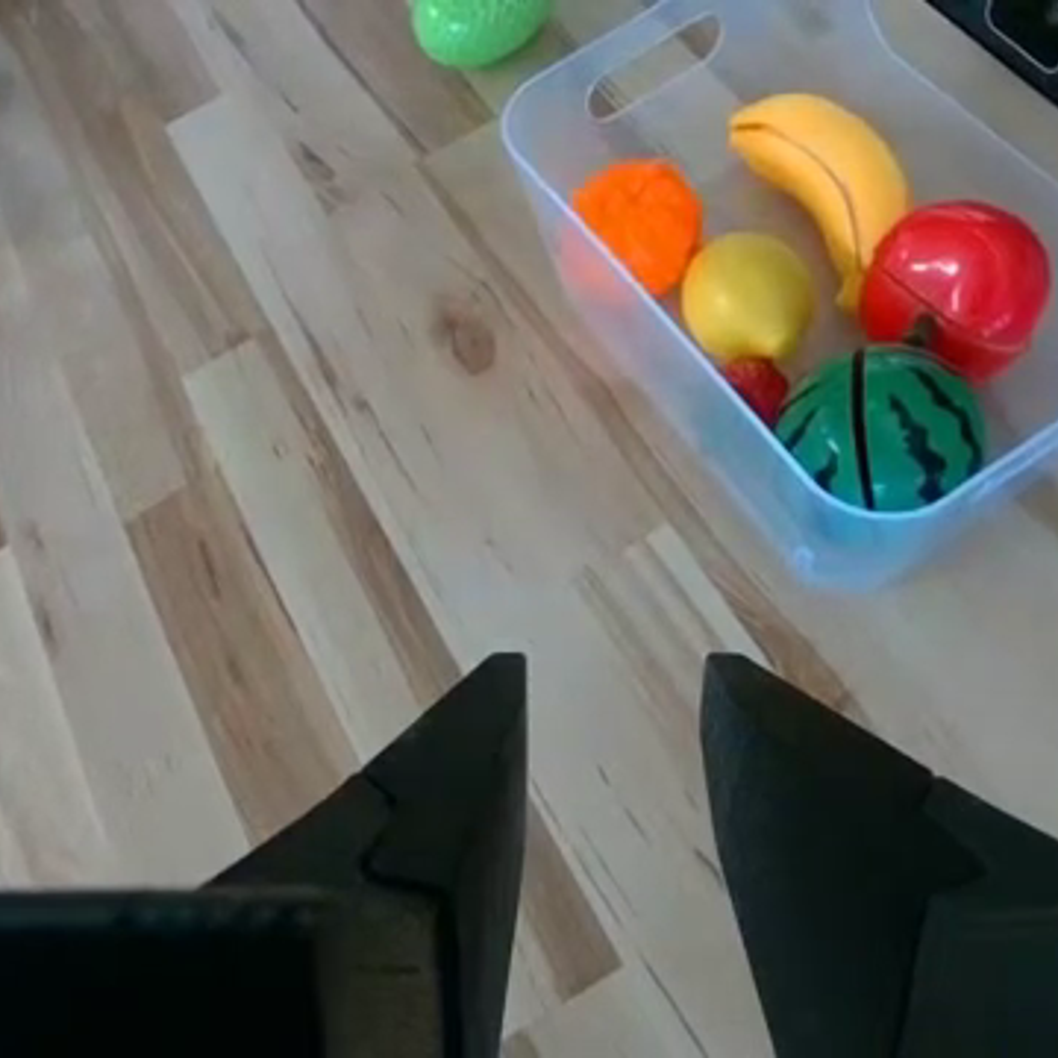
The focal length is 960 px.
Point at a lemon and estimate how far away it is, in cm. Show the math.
Position in the image: (745, 295)
Edges: (680, 293), (818, 300)
Span in pixels = sqrt((818 - 680)^2 + (300 - 293)^2) = 138 px
Physical span ≈ 4.8 cm
Depth = focal length * physical span / span in pixels = 960 * 4.8 / 138 = 33.4 cm
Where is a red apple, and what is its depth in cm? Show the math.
Position in the image: (956, 280)
Edges: (878, 251), (1042, 315)
Span in pixels = sqrt((1042 - 878)^2 + (315 - 251)^2) = 176 px
Physical span ≈ 5.5 cm
Depth = focal length * physical span / span in pixels = 960 * 5.5 / 176 = 30.0 cm
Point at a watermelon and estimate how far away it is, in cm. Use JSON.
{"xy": [883, 430], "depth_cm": 27.7}
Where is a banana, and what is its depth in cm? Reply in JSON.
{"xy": [830, 171], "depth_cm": 33.0}
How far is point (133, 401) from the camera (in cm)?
38.8
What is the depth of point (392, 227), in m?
0.404
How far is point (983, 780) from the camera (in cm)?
28.4
